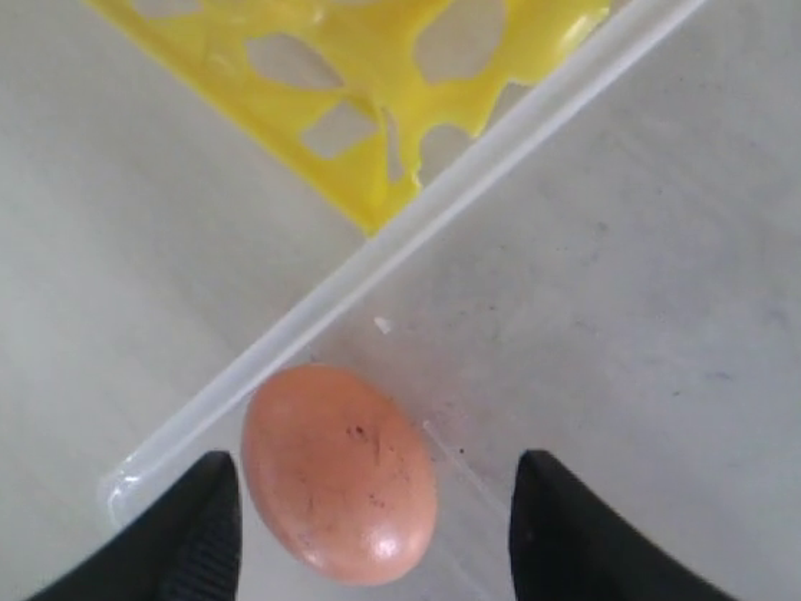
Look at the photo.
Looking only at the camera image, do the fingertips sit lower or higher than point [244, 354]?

The fingertips are lower in the camera image.

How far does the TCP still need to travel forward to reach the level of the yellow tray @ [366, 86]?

Close to 7.7 cm.

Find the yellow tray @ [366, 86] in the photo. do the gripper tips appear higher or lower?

The gripper tips are lower in the photo.

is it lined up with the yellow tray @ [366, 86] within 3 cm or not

no

